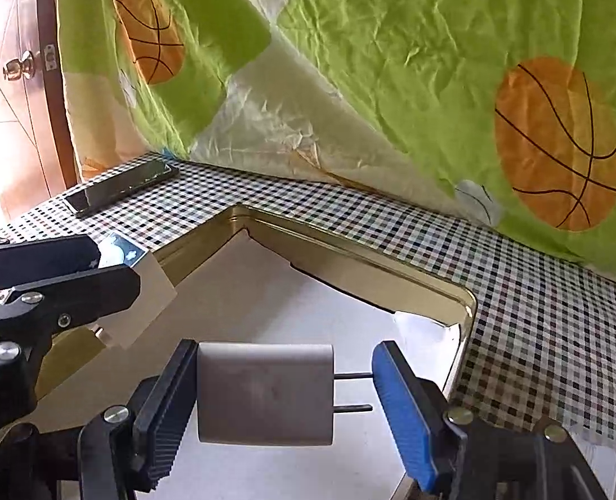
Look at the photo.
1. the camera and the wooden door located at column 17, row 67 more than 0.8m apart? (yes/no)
no
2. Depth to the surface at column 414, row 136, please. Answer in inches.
12.8in
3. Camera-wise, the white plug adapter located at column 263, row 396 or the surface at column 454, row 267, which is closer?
the white plug adapter located at column 263, row 396
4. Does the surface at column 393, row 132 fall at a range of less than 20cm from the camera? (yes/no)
no
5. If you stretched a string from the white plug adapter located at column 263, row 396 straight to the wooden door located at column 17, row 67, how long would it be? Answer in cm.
75.6cm
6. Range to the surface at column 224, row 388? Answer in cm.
10.3cm
